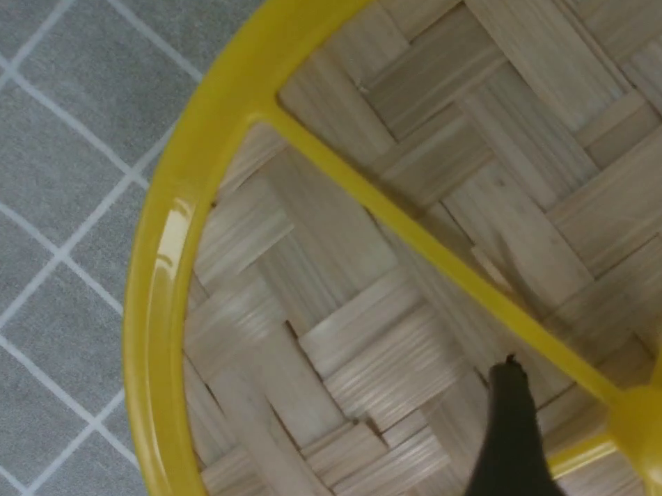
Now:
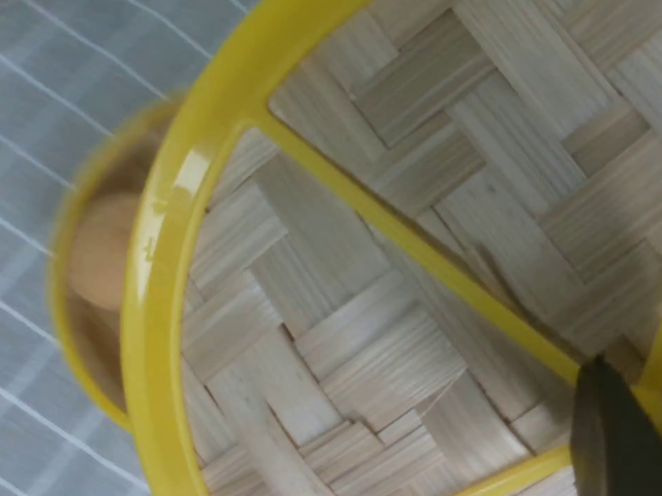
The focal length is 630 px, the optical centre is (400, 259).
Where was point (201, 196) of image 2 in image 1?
moved
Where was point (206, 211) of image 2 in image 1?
moved
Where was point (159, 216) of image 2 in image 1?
moved
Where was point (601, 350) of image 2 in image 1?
moved
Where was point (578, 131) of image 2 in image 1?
moved
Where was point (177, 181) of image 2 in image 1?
moved
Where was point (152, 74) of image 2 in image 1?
out of view
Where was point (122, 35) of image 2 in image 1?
out of view
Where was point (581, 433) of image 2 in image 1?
on the gripper
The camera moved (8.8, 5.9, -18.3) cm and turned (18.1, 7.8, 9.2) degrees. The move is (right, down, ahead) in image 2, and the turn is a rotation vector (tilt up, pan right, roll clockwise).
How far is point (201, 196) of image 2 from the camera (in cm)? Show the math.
In image 1: it moved, so can't triangulate
Depth by eye ≈ 14.9 cm
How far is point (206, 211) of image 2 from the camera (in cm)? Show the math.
In image 1: it moved, so can't triangulate
Depth by eye ≈ 15.1 cm
